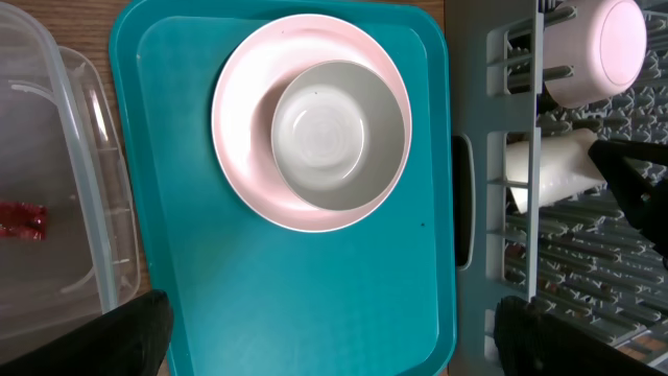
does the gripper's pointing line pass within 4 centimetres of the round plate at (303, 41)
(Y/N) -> N
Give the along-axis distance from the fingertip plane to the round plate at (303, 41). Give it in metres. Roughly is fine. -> I'd say 0.25 metres.
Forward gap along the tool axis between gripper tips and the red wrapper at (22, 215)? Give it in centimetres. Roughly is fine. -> Around 12 centimetres forward.
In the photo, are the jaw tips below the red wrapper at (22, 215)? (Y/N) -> Y.
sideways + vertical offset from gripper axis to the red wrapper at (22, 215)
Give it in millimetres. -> Move the gripper 204 millimetres left and 40 millimetres down.
